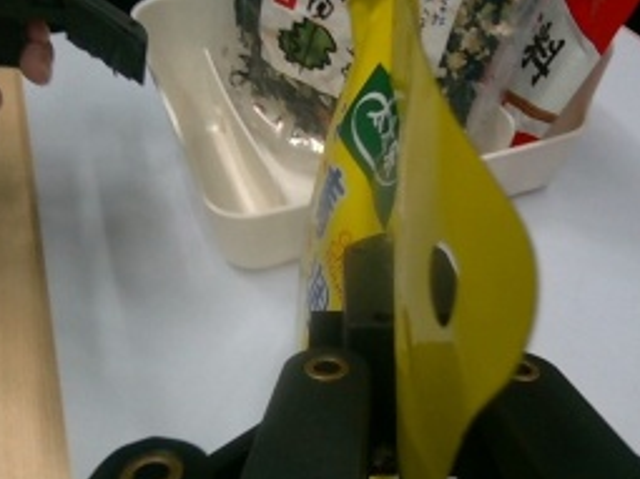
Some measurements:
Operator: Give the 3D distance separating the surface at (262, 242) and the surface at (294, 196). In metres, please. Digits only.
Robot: 0.069
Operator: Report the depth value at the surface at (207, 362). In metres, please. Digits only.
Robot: 0.256
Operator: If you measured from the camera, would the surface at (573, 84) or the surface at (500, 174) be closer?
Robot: surface at (573, 84)
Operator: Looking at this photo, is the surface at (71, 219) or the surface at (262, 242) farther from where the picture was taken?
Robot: surface at (71, 219)
